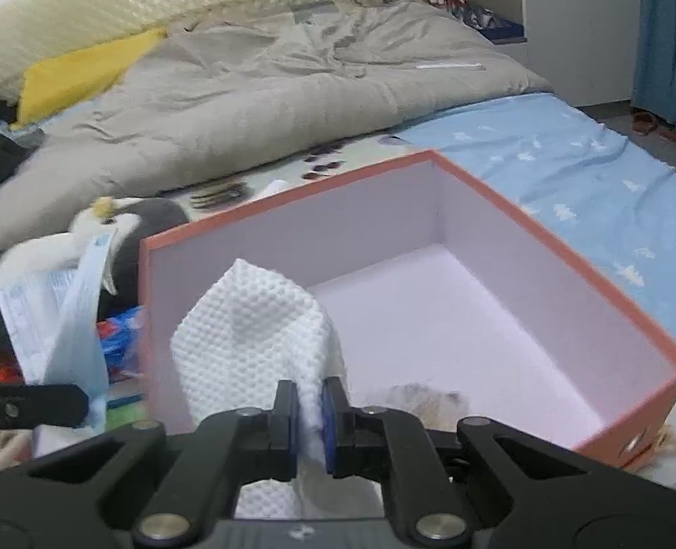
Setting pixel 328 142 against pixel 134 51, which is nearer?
pixel 328 142

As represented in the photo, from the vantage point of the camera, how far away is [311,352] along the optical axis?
0.153 meters

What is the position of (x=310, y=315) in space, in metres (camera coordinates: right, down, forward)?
(-0.009, 0.014, 0.164)

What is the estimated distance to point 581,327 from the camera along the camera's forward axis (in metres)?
0.321

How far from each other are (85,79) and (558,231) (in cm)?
171.0

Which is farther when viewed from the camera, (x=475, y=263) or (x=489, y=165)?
(x=489, y=165)

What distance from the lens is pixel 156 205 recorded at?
20.33 inches

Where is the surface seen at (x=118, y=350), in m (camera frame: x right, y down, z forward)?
(-0.201, 0.070, 0.397)

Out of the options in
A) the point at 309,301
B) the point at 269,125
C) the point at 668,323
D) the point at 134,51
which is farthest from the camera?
the point at 134,51

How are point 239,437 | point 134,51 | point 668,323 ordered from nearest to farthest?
point 239,437
point 668,323
point 134,51

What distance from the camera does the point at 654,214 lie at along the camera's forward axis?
51.9 cm

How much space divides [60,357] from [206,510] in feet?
0.518

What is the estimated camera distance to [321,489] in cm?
13.2

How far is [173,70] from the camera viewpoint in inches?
41.97

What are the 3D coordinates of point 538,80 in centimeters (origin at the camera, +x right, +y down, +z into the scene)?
(44.5, -42.4, 91.1)

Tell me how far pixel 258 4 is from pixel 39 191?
4.574ft

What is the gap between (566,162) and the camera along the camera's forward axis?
2.081ft

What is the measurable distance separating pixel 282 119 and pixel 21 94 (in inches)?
65.63

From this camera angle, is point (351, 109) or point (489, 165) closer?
point (489, 165)

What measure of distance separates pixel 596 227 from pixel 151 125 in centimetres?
77.6

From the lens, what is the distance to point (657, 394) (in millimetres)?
203

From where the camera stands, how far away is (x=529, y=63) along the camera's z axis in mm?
1725

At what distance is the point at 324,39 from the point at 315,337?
3.723ft
